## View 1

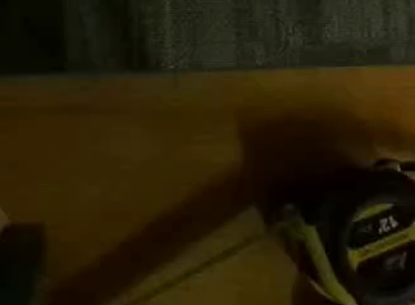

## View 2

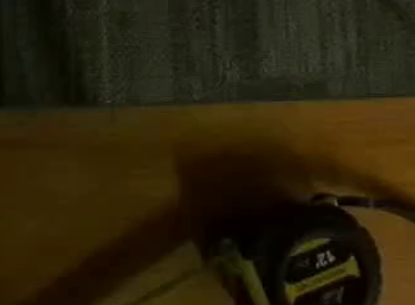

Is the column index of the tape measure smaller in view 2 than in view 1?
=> Yes.
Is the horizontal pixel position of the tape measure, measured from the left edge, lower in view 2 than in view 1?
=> Yes.
